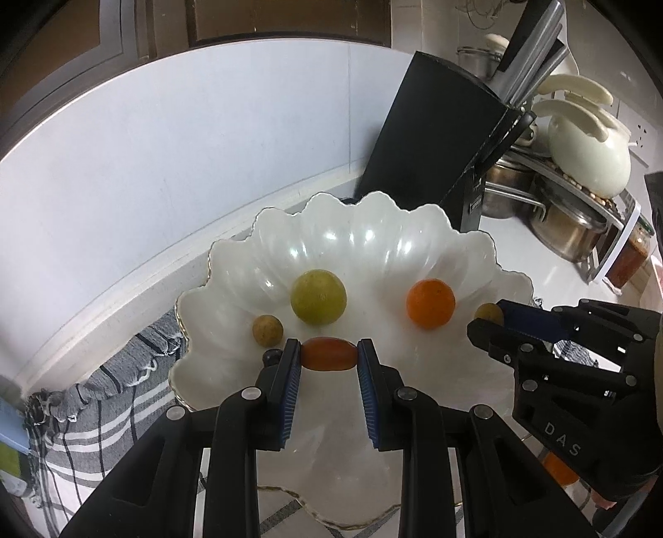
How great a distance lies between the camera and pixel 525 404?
6.6 centimetres

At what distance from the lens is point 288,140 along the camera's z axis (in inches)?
10.20

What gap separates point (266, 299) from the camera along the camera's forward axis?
0.231 meters

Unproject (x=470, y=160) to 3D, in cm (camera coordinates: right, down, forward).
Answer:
(13.3, -11.3, 19.3)

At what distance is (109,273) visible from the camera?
0.612 feet

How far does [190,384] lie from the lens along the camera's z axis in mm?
133

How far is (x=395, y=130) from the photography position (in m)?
0.237

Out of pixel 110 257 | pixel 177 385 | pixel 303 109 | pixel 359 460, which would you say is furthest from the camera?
pixel 303 109

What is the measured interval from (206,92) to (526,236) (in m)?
0.480

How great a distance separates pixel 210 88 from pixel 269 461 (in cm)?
30.2

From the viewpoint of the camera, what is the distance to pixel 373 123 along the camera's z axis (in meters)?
0.328

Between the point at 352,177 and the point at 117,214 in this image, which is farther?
the point at 352,177

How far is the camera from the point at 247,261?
22.5 centimetres

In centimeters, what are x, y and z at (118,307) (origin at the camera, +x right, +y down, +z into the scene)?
(-21.9, 2.7, 19.8)

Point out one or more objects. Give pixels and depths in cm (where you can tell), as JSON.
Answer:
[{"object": "red oblong tomato", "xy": [330, 354], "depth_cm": 11.6}, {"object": "small brown fruit", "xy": [267, 330], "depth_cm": 19.9}, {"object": "white scalloped bowl", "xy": [414, 248], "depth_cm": 25.5}, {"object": "striped cloth", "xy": [104, 397]}, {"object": "yellow-green fruit", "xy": [318, 296], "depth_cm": 20.2}]

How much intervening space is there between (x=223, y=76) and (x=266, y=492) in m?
0.309

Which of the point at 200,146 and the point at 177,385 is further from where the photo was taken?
the point at 200,146

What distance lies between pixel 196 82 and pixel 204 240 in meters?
0.166
